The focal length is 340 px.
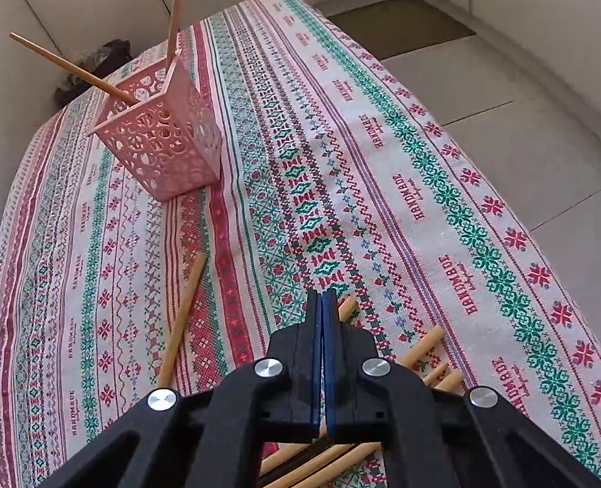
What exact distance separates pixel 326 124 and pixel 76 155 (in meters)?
0.39

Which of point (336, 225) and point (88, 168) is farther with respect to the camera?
point (88, 168)

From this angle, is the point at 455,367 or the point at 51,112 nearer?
the point at 455,367

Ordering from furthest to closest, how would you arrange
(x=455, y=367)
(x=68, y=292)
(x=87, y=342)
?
(x=68, y=292)
(x=87, y=342)
(x=455, y=367)

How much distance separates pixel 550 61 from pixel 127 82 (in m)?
0.79

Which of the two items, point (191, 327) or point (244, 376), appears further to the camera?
point (191, 327)

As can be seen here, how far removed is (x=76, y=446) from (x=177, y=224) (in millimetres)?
228

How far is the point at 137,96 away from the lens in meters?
0.27

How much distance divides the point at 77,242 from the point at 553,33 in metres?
0.89

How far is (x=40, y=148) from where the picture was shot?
48.5 centimetres

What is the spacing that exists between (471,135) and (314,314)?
25.92 inches

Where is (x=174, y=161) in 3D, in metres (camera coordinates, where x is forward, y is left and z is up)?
(0.271, 0.108, 0.069)

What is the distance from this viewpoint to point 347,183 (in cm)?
25.2

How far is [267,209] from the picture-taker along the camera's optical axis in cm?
26.3

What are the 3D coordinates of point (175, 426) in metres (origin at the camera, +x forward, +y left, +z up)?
(0.060, 0.026, -0.038)

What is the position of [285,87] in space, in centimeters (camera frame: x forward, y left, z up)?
(33.8, 1.7, 16.7)

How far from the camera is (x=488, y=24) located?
653 mm

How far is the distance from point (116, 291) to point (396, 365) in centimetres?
27.2

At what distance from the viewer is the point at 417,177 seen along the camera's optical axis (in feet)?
0.77

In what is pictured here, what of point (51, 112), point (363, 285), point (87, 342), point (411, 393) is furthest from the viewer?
point (51, 112)

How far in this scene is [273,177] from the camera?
27.7 centimetres

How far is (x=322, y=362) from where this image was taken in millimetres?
84

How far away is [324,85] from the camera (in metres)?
0.32
